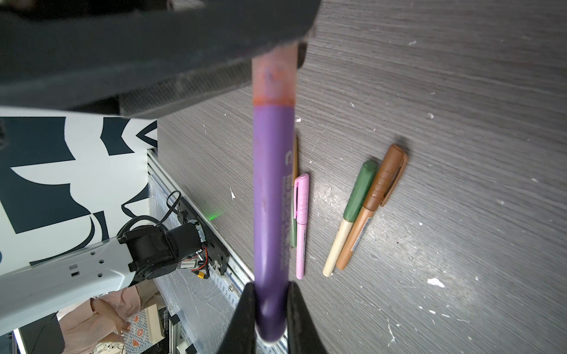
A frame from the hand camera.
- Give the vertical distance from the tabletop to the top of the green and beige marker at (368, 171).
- 1.7cm
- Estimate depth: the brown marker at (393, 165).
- 16.6cm
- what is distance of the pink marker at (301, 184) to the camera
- 22.9cm
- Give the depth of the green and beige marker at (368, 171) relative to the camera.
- 17.9cm
